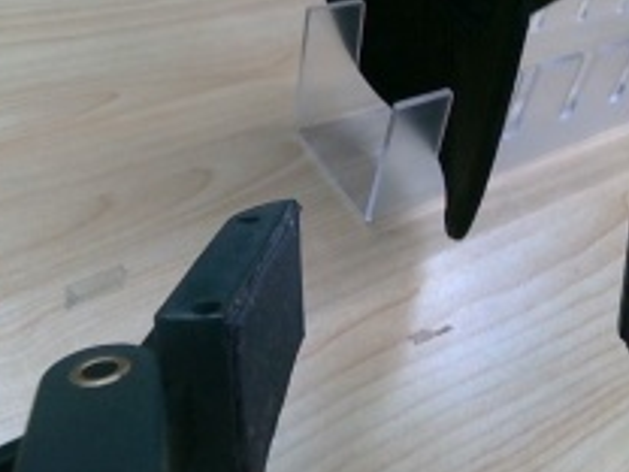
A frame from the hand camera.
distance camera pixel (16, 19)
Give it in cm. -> ~34.6 cm
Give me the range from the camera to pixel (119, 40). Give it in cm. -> ~34.7 cm
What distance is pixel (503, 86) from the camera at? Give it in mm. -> ~178 mm
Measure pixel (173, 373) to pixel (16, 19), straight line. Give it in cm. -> ~32.6 cm
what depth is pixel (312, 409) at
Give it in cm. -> ~23.3 cm
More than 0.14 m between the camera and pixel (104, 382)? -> No
